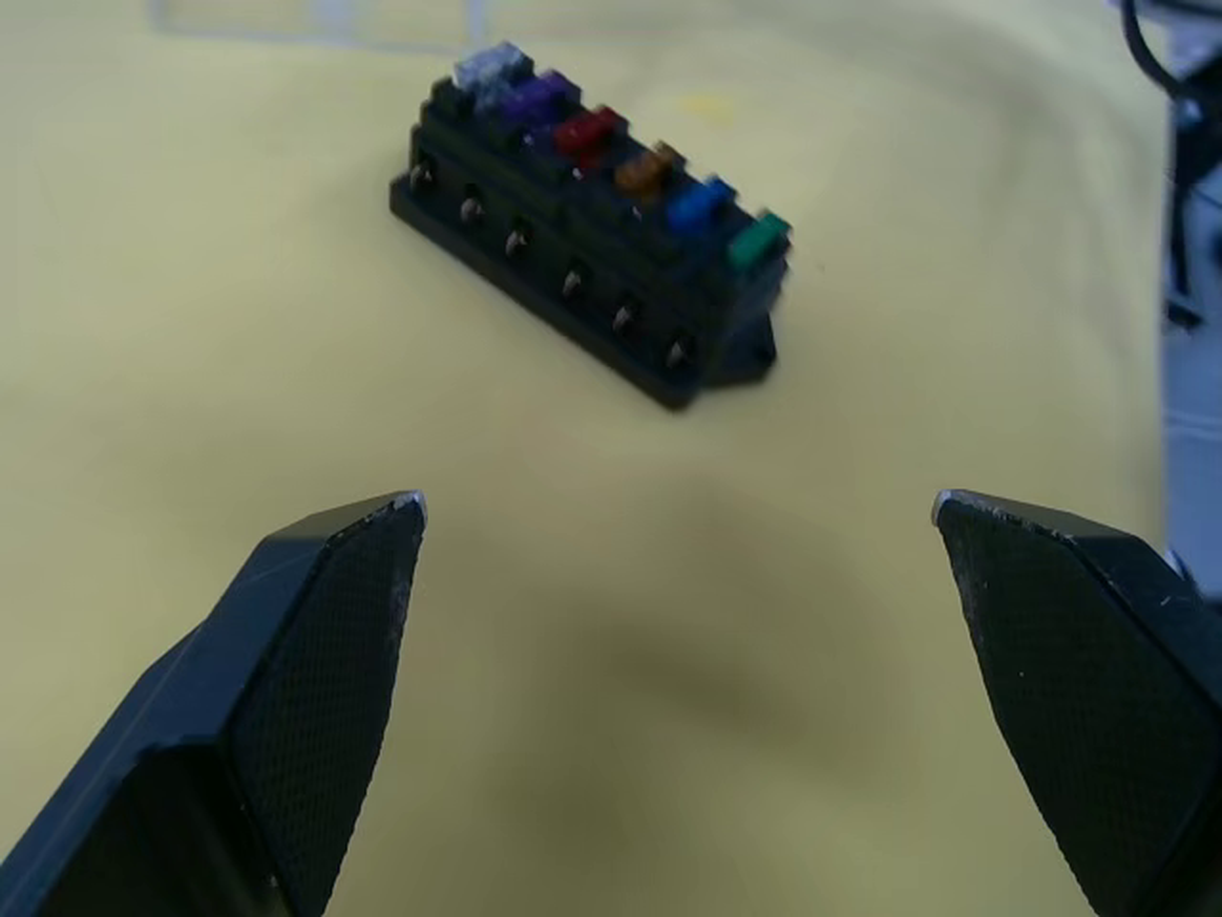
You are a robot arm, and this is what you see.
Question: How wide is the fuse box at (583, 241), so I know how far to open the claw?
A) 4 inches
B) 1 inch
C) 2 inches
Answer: C) 2 inches

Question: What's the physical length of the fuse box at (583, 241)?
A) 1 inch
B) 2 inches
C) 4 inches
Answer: C) 4 inches

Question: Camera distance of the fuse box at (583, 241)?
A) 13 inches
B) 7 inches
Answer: B) 7 inches

